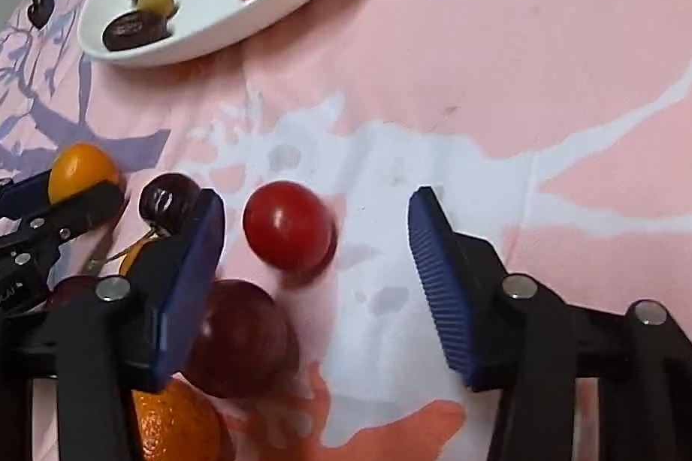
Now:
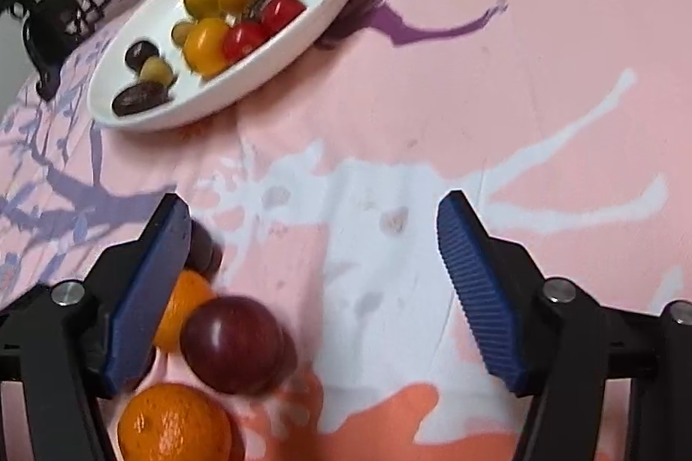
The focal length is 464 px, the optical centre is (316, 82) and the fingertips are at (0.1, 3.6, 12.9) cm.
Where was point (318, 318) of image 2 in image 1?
[329, 311]
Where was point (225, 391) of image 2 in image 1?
[214, 389]
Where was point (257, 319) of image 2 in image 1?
[260, 310]
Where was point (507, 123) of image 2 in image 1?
[561, 100]
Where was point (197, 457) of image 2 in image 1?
out of view
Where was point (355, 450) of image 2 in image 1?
out of view
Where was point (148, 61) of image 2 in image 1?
out of view
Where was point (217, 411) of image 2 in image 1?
[206, 412]
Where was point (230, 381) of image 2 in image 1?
[221, 379]
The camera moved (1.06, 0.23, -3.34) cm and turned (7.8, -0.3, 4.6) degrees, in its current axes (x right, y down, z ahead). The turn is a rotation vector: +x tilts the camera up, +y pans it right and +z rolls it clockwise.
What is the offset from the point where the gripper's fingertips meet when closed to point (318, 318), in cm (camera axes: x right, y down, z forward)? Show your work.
Match in image 1: (329, 311)
Lens distortion: noticeable, but triangulation still works here
Without the rotation = (329, 311) rotated by (-7.8, 0.3, -4.6) degrees = (355, 394)
Shift in y = 394 - 318 = 76 px
Pixels from centre = 394 - 82 = 312 px
Depth = (focal length * move down - pixels from centre * move ahead) / shift = (464 * 0.23 - 312 * (-3.34)) / 76 = (106.72 - (-1042.08)) / 76 = 1148.8 / 76 = 15.1 cm
Right of the camera ≈ 0.1 cm
Down from the camera ≈ 8.4 cm
Offset = (right, down, depth) - fingertips = (0.1, 8.4, 15.1) - (0.1, 3.6, 12.9) = (0.0, 4.8, 2.2) cm
Between the fingers? no
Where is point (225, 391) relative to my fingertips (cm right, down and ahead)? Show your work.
Match in image 1: (214, 389)
Lens distortion: noticeable, but triangulation still works here
Without the rotation = (214, 389) rotated by (-7.8, 0.3, -4.6) degrees = (236, 497)
Shift in y = 497 - 391 = 106 px
Pixels from centre = 497 - 82 = 415 px
Depth = (focal length * move down - pixels from centre * move ahead) / shift = (464 * 0.23 - 415 * (-3.34)) / 106 = (106.72 - (-1386.1)) / 106 = 1492.82 / 106 = 14.1 cm
Right of the camera ≈ -3.4 cm
Down from the camera ≈ 11.4 cm
Offset = (right, down, depth) - fingertips = (-3.4, 11.4, 14.1) - (0.1, 3.6, 12.9) = (-3.5, 7.8, 1.2) cm
Between the fingers? no
